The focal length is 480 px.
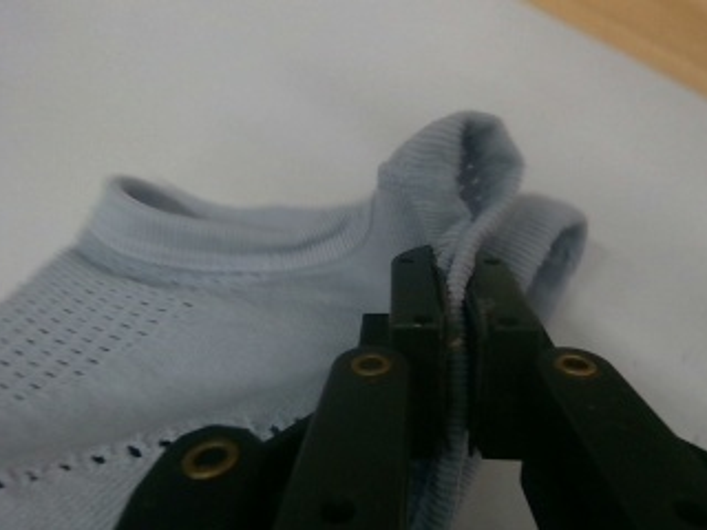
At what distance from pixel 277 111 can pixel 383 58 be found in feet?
0.13

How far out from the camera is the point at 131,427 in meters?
0.10

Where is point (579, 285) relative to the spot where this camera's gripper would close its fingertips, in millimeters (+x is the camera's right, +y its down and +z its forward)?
(40, -1, 9)

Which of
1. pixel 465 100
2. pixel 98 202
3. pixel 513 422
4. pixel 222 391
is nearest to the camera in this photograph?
pixel 513 422

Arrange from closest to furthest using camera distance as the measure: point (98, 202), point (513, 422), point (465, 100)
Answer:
point (513, 422), point (98, 202), point (465, 100)

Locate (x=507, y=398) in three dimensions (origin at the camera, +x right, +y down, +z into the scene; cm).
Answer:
(2.5, 2.1, 7.5)

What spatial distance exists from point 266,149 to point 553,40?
105 millimetres

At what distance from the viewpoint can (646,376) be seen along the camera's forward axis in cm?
11.4

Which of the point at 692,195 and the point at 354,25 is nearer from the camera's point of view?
the point at 692,195

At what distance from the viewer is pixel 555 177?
139 millimetres

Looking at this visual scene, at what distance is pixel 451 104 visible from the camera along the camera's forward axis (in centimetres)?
15.2

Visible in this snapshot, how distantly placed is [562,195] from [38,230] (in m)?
0.15

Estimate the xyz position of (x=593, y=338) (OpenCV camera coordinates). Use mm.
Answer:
(62, 19, 118)

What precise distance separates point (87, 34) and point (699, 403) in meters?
0.22

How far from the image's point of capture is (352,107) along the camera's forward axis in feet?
0.51

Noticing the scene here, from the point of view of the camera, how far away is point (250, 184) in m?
0.14

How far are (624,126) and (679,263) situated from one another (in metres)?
0.05

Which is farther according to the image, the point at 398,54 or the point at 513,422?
the point at 398,54

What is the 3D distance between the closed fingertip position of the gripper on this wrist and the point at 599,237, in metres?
0.06

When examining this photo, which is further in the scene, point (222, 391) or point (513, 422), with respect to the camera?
point (222, 391)

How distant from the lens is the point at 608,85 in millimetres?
151

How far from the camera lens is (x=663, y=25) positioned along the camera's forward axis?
0.609 feet

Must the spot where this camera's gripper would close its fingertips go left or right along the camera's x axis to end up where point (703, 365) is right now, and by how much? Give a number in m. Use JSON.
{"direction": "right", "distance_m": 0.070}

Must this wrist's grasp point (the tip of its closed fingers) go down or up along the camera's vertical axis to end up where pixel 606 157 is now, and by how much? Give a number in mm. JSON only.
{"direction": "up", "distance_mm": 39}

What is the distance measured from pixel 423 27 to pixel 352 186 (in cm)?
7.2

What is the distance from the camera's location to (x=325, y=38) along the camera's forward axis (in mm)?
167

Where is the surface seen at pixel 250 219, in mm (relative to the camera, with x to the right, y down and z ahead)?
(-26, -12, 127)
